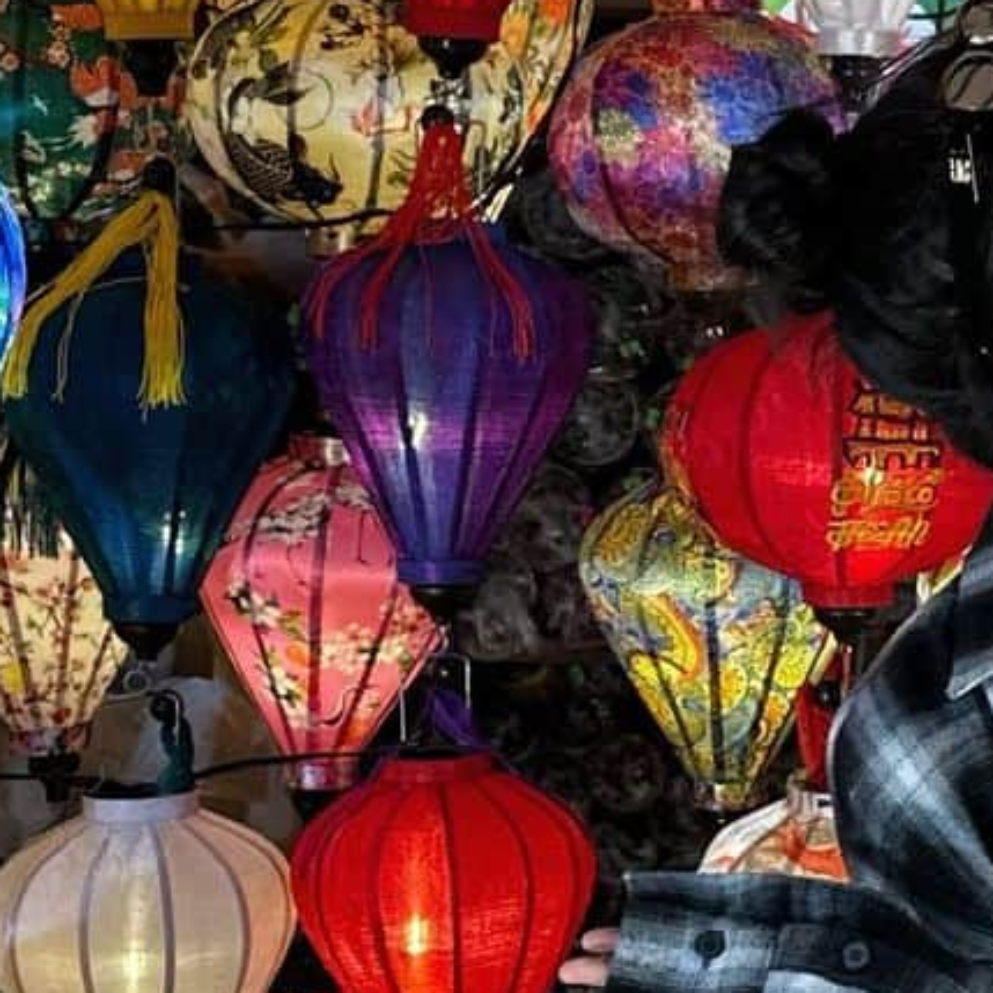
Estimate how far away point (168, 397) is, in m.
2.354
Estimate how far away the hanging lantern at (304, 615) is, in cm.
261.1
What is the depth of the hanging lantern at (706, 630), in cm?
266.0
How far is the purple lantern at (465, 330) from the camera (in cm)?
233.4
